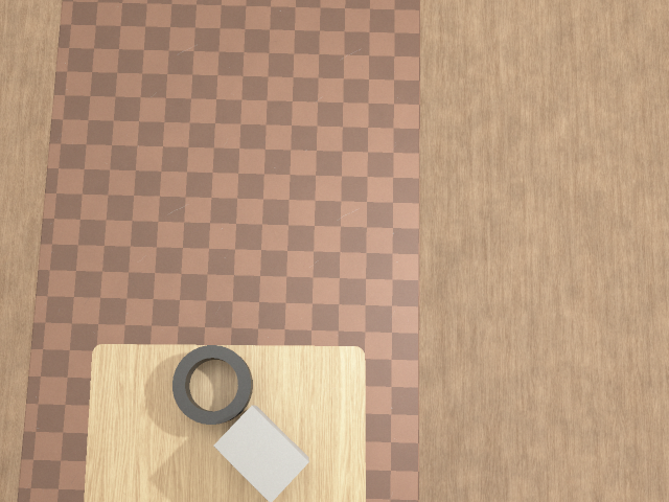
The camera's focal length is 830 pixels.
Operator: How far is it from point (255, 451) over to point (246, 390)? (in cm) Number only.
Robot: 10.1
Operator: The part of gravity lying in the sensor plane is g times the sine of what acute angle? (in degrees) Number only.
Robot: 11
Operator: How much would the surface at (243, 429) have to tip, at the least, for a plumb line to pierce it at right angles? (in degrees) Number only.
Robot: 0
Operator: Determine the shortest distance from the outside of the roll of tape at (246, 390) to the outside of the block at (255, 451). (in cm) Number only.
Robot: 0.8
